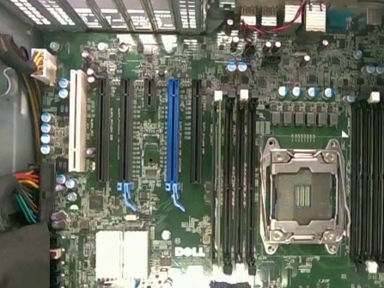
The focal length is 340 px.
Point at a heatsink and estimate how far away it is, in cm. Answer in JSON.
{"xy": [118, 254], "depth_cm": 29.3}
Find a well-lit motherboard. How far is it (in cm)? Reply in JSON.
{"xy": [155, 155], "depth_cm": 30.3}
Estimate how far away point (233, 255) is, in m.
0.30
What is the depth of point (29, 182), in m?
0.27
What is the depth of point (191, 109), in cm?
30.1
